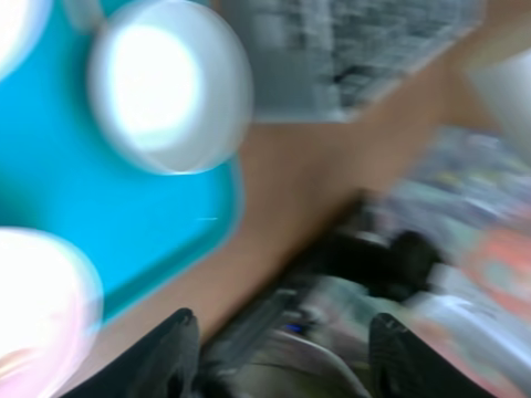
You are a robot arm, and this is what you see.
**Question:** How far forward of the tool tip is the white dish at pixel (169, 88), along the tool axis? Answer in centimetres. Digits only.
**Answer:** 23.0

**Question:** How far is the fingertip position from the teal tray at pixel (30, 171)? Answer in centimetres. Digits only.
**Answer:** 21.8

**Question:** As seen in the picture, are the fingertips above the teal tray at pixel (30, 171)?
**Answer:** no

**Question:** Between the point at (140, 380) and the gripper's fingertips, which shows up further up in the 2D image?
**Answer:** the gripper's fingertips

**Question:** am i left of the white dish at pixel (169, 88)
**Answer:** no

